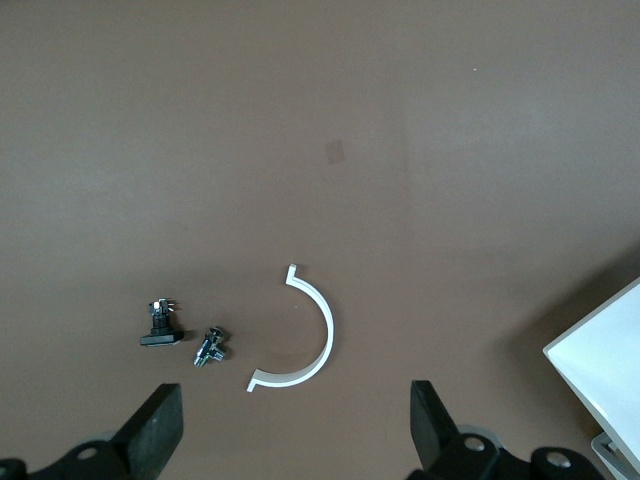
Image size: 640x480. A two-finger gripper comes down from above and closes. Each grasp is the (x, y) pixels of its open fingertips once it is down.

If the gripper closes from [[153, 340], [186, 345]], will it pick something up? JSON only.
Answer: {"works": false, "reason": "finger_hits_object"}

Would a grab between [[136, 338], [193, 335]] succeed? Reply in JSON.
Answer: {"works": true}

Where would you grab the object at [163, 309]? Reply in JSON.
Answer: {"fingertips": [[151, 293], [172, 349]]}

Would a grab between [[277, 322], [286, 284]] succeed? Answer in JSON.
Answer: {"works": false, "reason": "misses"}

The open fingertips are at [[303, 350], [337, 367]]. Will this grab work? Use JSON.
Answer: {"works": true}

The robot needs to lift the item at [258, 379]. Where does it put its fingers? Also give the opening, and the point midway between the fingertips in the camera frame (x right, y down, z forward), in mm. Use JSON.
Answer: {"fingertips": [[316, 345], [336, 352]], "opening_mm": 32, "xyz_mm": [5, 152, 563]}

